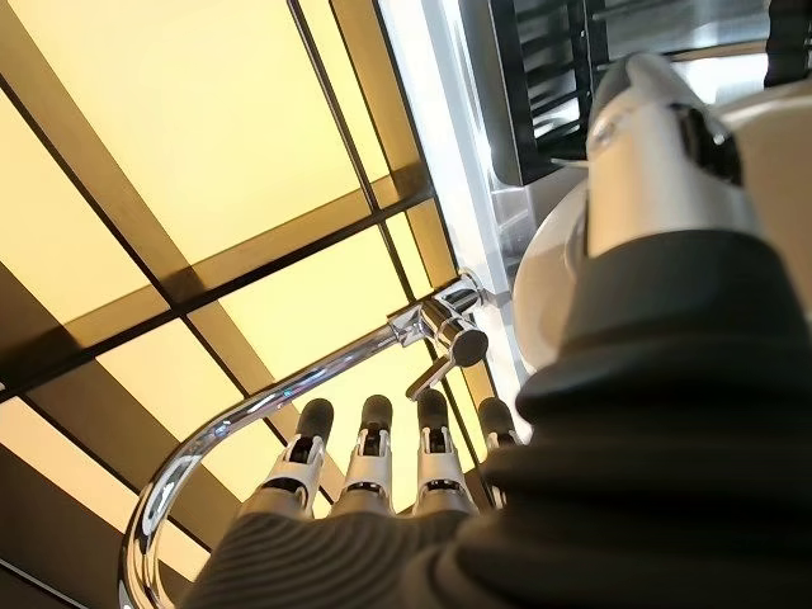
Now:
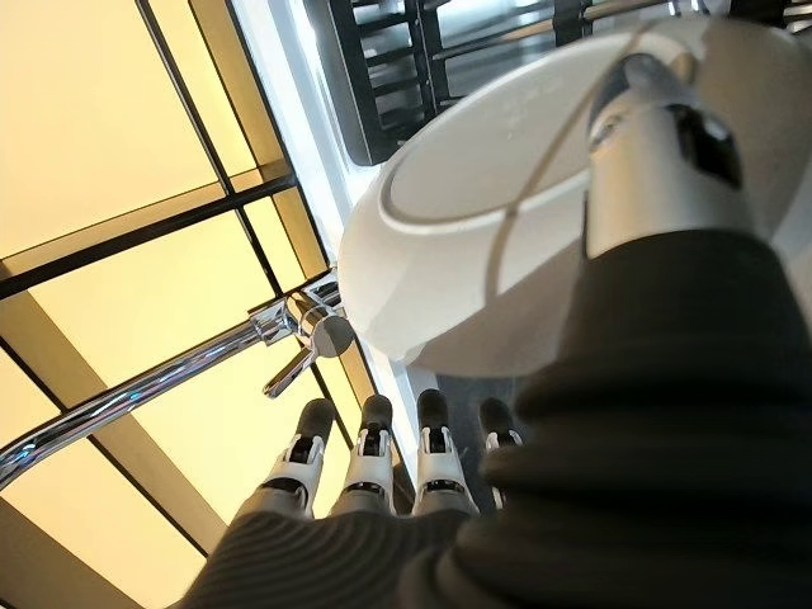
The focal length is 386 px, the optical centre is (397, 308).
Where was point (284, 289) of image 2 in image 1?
[417, 296]
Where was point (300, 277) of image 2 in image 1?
[427, 285]
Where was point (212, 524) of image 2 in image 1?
hidden
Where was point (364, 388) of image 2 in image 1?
[482, 386]
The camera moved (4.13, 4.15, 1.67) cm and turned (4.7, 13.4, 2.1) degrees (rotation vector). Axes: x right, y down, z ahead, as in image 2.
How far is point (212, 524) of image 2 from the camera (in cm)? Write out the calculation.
Match in image 1: hidden, so can't triangulate
Estimated depth ≈ 50.3 cm
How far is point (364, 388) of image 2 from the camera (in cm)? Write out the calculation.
Match in image 1: (482, 386)
Lens distortion: small
With the camera's turn undone = (482, 386) rotated by (-4.7, -13.4, -2.1) degrees = (394, 416)
Shift in x = 394 − 364 = 30 px
Pixels from centre = 394 − 397 = -3 px
Depth = (focal length × move right − pixels from centre × move ahead) / shift = (386 × 4.13 − (-3) × 1.67) / 30 = (1594.18 − (-5.01)) / 30 = 1599.19 / 30 = 53.3 cm
